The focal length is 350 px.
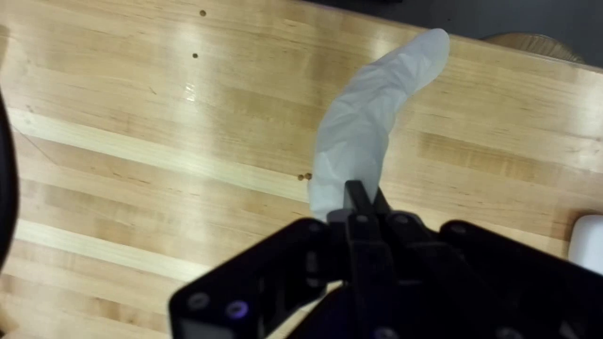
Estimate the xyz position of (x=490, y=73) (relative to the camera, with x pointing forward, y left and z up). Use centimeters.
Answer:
(34.5, -18.8, 9.6)

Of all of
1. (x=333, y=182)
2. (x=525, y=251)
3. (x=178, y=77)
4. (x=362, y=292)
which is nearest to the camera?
(x=362, y=292)

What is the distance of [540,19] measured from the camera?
3.712ft

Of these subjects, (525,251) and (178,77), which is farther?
(178,77)

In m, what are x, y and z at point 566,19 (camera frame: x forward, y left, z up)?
(1.128, -0.862, 0.491)

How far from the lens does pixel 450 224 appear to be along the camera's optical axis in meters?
0.12

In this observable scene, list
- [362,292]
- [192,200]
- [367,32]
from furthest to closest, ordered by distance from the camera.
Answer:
[192,200]
[367,32]
[362,292]

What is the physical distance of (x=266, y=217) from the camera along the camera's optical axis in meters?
0.39

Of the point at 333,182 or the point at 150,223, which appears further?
the point at 150,223

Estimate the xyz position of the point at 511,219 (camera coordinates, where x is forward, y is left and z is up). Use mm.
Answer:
(375, -227, -54)

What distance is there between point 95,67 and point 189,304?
37.5cm

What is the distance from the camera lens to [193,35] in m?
0.36

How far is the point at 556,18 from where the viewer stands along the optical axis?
1.13 meters

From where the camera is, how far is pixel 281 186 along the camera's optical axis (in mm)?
384

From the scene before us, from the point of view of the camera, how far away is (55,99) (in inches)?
15.03

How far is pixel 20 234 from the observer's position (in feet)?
1.38

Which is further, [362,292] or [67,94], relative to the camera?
[67,94]

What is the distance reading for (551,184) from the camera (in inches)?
14.33

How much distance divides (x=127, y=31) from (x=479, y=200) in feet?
1.36

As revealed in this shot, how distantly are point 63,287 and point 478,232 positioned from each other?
494mm

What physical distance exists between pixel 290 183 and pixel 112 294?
267mm

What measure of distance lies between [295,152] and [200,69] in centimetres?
13.2

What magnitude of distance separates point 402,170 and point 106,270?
372mm
